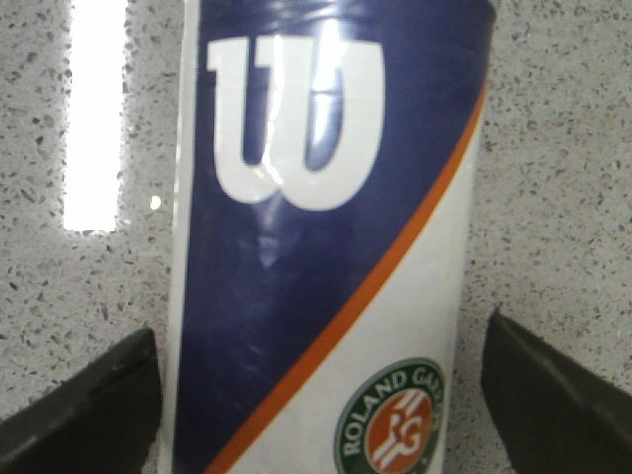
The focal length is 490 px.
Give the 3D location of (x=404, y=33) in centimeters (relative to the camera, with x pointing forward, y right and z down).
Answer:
(7.9, 1.5, -3.1)

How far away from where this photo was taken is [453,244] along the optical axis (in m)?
0.09

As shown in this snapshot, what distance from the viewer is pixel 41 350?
0.15m

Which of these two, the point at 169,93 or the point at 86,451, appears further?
the point at 169,93

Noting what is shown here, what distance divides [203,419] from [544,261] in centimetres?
14.2

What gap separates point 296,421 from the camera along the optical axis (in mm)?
87

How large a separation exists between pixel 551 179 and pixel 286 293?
0.14 metres

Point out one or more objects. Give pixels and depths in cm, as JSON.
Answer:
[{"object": "can", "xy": [316, 197], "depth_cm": 8.1}]

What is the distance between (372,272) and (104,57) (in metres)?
0.11

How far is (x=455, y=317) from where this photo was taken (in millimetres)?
97

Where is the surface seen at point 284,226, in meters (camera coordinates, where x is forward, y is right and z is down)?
(0.082, -0.005, 0.000)

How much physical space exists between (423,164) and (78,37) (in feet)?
0.37

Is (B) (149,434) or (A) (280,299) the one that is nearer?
(A) (280,299)

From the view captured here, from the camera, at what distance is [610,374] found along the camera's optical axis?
19.4cm

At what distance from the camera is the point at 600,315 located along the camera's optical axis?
7.47 inches

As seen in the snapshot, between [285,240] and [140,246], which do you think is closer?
[285,240]

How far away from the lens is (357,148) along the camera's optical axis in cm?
8.1

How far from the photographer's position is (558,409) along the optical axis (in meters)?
0.08
